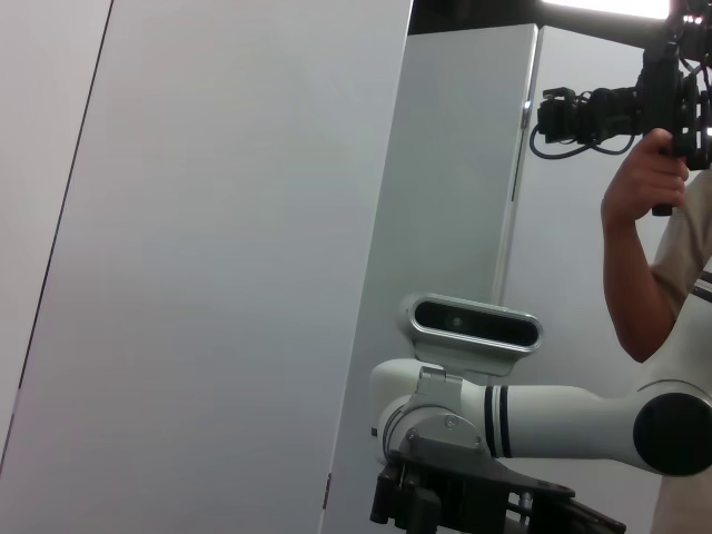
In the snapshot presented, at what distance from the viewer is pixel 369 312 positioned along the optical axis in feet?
4.797

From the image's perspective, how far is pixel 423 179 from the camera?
1505 millimetres

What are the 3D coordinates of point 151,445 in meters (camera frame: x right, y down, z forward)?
(-0.239, 0.214, 0.830)

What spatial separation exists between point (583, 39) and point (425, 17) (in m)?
3.262

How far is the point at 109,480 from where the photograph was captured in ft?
2.695

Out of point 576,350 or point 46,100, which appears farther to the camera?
point 576,350

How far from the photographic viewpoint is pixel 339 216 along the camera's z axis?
0.877 metres

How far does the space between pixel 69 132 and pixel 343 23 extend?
0.379 m

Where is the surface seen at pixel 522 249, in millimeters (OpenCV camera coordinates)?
(357, -42, 1396)

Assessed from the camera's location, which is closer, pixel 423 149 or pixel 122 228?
pixel 122 228

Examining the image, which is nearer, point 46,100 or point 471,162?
point 46,100

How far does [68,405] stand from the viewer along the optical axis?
0.825 m

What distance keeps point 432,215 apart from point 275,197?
2.163 feet

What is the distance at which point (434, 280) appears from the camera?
1.433m

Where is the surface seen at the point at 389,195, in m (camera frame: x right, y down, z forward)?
(0.093, -0.169, 1.518)

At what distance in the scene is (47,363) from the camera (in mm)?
822

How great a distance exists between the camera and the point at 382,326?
56.94 inches

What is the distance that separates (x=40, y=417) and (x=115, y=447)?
0.093 metres

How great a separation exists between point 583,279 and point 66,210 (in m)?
0.960

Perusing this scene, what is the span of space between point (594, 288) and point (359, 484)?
603 millimetres

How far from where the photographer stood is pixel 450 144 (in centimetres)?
150.9
